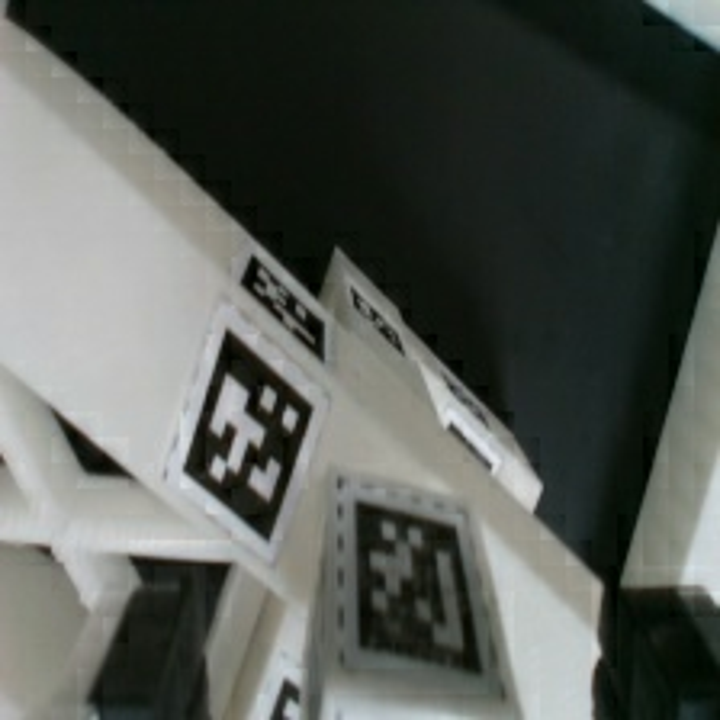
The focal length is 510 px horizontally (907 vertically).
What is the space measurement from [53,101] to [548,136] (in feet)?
0.562

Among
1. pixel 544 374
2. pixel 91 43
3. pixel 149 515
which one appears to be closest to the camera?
pixel 149 515

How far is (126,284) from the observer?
9.9cm

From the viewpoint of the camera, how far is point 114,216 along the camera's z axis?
9.7 cm

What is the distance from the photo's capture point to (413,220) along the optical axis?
0.666 feet

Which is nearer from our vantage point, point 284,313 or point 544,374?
point 284,313

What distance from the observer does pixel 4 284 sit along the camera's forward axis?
9.6 centimetres

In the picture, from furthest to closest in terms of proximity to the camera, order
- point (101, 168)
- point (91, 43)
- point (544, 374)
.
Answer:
point (544, 374) → point (91, 43) → point (101, 168)

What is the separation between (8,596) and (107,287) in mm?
59

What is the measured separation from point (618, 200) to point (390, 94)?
0.098m

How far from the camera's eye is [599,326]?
0.218 m

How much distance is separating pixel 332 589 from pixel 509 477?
12.5 cm

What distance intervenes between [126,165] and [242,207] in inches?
3.81

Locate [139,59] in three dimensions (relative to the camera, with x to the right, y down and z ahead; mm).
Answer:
(-81, -60, 184)

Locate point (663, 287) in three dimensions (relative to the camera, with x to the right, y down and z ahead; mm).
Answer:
(128, -16, 218)

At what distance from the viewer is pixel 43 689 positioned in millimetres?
117

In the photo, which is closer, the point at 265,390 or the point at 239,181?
the point at 265,390

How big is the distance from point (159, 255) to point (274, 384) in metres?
0.026

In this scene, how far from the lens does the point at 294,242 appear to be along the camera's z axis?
0.656 ft

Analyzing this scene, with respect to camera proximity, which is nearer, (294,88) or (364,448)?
(364,448)

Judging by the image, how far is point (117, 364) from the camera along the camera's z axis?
101 mm

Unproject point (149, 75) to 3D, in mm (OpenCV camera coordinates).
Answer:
(-78, -57, 185)

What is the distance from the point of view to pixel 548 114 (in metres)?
0.202
